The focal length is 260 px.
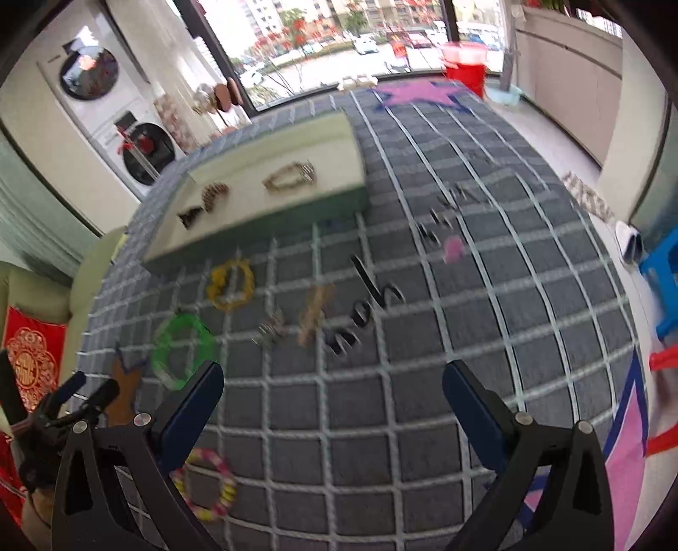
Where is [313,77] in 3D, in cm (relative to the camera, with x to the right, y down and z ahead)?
(-14.2, -166.0, 153.6)

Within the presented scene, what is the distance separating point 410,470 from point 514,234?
193 mm

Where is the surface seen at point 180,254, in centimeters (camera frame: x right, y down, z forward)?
(-17.3, -4.0, 26.1)

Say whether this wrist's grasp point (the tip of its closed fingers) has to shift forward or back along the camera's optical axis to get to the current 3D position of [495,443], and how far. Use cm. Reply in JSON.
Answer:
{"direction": "back", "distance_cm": 7.1}

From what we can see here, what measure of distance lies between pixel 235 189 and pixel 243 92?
2.02m

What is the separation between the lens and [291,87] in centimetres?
161.6

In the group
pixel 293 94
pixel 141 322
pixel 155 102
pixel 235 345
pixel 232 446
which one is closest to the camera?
pixel 232 446

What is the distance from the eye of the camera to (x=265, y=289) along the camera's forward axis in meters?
0.22

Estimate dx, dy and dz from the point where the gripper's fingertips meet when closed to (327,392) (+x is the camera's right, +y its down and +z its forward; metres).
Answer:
(-0.004, 0.032, 0.034)

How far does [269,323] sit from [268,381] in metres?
0.05

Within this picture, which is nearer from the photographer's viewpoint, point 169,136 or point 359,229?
point 359,229

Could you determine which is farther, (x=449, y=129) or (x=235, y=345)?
(x=449, y=129)

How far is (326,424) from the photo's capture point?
0.502 feet

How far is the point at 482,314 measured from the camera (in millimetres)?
156

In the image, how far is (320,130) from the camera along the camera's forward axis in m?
0.33

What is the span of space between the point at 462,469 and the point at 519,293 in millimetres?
126

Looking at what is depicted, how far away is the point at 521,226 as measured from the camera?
0.17 m

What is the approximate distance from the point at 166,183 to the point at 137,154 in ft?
3.10

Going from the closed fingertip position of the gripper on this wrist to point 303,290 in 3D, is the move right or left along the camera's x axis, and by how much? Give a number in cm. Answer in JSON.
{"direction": "left", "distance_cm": 2.4}

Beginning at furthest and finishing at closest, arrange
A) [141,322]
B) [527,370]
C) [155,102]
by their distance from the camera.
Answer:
[155,102] > [141,322] > [527,370]

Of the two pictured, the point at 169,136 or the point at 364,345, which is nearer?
the point at 364,345

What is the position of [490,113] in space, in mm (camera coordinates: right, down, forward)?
(245, -273, 279)

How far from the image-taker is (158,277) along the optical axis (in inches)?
11.50

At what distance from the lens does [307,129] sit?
1.092 ft

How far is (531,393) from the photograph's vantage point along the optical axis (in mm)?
119

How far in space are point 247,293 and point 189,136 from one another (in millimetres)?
2071

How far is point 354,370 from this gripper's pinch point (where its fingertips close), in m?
0.04
